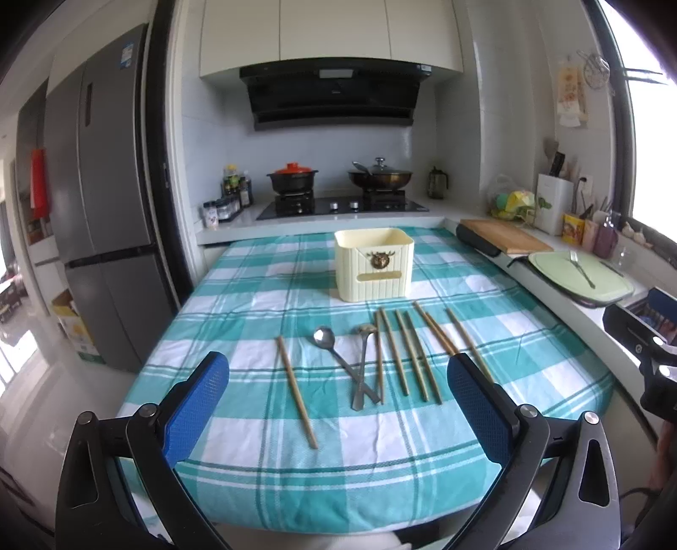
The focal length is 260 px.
the spot at (444, 100) distance to camera (millimeters) = 1139
the teal checked tablecloth seen at (253, 296) distance to camera (millimeters) = 598
camera range to the spot at (353, 146) (millimeters) = 1371
the cream utensil holder seen at (375, 264) depth value (millimeters) = 526
the spot at (382, 335) depth (from camera) (millimeters) = 458
the spot at (141, 247) camera range (millimeters) = 884
d(the teal checked tablecloth seen at (253, 296), the cream utensil holder seen at (375, 264)) (millimeters) = 292
the spot at (382, 335) to the spot at (353, 146) straight line (millimeters) = 1263
